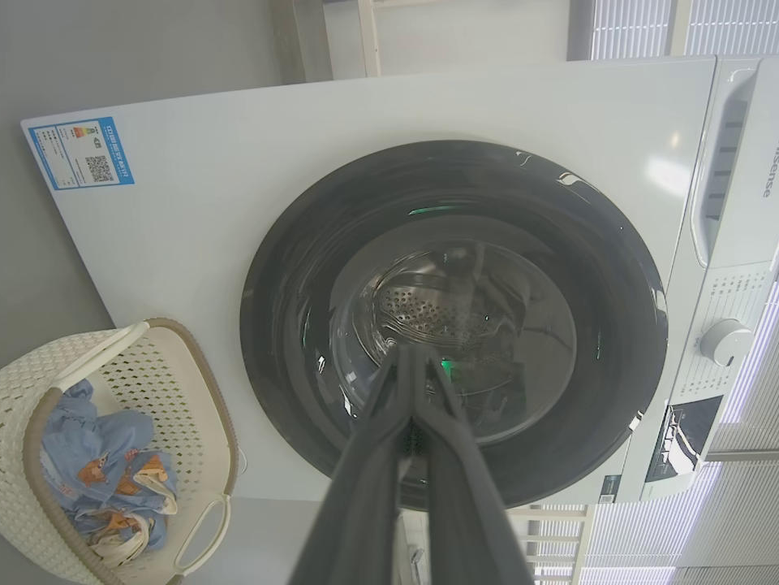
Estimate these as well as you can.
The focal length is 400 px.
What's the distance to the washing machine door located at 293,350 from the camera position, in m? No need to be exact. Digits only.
0.47

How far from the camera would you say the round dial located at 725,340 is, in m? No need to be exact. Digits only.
0.46

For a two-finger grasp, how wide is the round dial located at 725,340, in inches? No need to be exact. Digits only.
2

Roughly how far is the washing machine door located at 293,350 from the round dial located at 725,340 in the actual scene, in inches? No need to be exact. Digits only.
20

